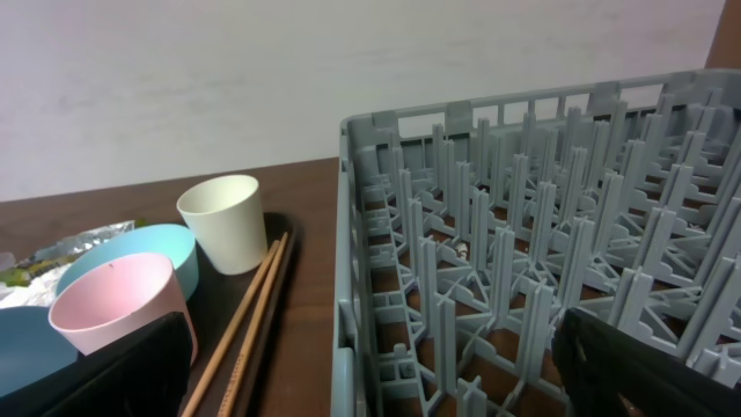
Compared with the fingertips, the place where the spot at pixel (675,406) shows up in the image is lower.
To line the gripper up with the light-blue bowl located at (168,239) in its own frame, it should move 20.7 centimetres to the left and 12.0 centimetres down.
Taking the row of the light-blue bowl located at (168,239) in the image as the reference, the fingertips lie below it.
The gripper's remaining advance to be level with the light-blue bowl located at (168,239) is 26.5 centimetres.
